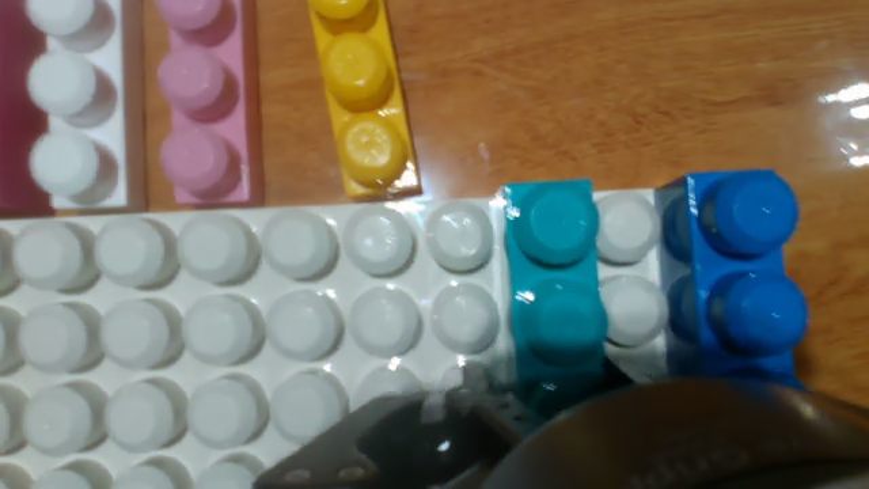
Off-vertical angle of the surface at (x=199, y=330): 85°
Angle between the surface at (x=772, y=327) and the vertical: 85°
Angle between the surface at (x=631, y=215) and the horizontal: 4°
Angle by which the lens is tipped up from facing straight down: 4°
